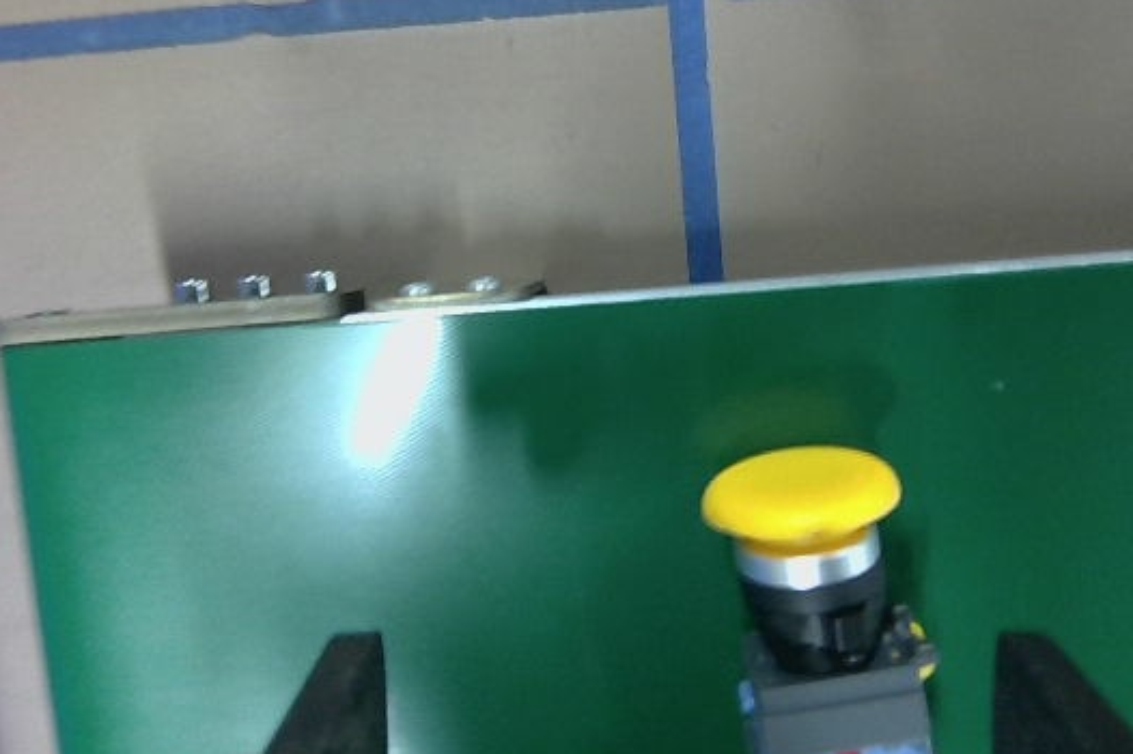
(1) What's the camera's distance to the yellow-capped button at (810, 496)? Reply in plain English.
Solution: The yellow-capped button at (810, 496) appears at a camera distance of 8 inches.
